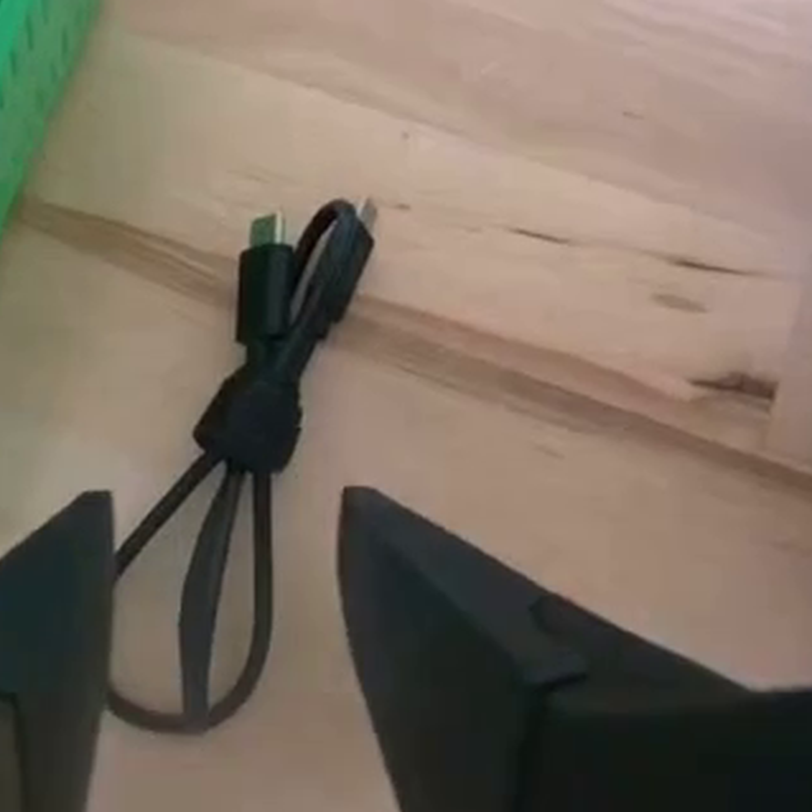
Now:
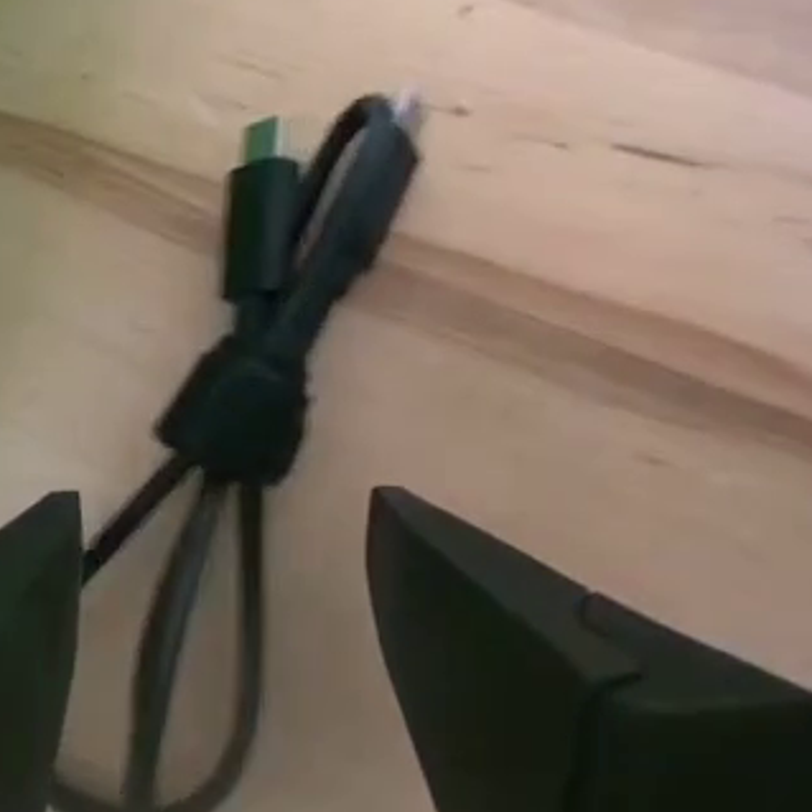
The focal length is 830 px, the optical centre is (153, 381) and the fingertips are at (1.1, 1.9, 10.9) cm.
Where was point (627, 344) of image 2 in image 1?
[526, 370]
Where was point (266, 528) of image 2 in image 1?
[273, 504]
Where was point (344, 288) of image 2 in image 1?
[324, 333]
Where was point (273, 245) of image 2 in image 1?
[274, 304]
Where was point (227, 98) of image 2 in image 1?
[235, 198]
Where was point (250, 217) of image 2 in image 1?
[257, 284]
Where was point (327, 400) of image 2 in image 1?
[313, 412]
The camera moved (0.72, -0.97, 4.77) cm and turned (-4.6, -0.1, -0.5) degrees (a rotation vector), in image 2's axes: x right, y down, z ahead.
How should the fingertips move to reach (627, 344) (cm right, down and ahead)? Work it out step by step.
In image 1: (526, 370)
Lens distortion: small
With the camera's turn undone = (526, 370) rotated by (4.6, 0.1, 0.5) degrees = (530, 306)
Parallax in x = 530 - 627 = -97 px
Pixels from centre = 530 - 153 = 377 px
Depth = (focal length · move right - pixels from centre · move ahead) / parallax = (830 · 0.72 - 377 · 4.77) / (-97) = (597.6 - 1798.29) / (-97) = -1200.69 / (-97) = 12.4 cm
Right of the camera = (x - centre x) · depth / focal length = (627 - 153) · 12.4 / 830 = 7.1 cm
Down from the camera = (y - centre y) · depth / focal length = (344 - 381) · 12.4 / 830 = -0.6 cm
From the fingertips = (right, down, depth) - fingertips = (7.1, -0.6, 12.4) - (1.1, 1.9, 10.9) = (6.0, -2.5, 1.5) cm
If I closed now, would that point be between the fingertips? no
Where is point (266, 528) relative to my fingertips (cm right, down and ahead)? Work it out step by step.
In image 1: (273, 504)
Lens distortion: small
With the camera's turn undone = (273, 504) rotated by (4.6, 0.1, 0.5) degrees = (273, 438)
Parallax in y = 438 - 528 = -90 px
Pixels from centre = 438 - 381 = 57 px
Depth = (focal length · move down - pixels from centre · move ahead) / parallax = (830 · (-0.97) - 57 · 4.77) / (-90) = (-805.1 - 271.89) / (-90) = -1076.99 / (-90) = 12.0 cm
Right of the camera = (x - centre x) · depth / focal length = (266 - 153) · 12.0 / 830 = 1.6 cm
Down from the camera = (y - centre y) · depth / focal length = (528 - 381) · 12.0 / 830 = 2.1 cm
From the fingertips = (right, down, depth) - fingertips = (1.6, 2.1, 12.0) - (1.1, 1.9, 10.9) = (0.5, 0.2, 1.1) cm
If I closed now, would that point be between the fingertips? maybe
